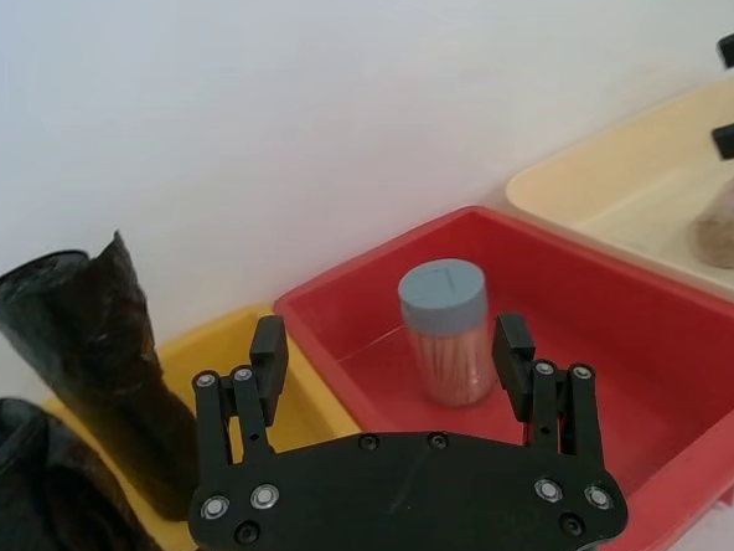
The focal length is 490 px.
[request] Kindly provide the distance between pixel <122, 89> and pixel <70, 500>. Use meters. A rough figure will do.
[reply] roughly 0.23 meters
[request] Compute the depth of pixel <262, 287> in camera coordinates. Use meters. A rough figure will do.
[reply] roughly 0.36 meters
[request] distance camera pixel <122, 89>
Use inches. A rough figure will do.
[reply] roughly 11 inches
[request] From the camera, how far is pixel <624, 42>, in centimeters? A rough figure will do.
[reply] roughly 45 centimeters
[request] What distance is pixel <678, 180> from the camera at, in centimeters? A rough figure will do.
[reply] roughly 52 centimeters
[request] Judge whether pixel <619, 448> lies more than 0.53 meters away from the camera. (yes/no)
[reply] no
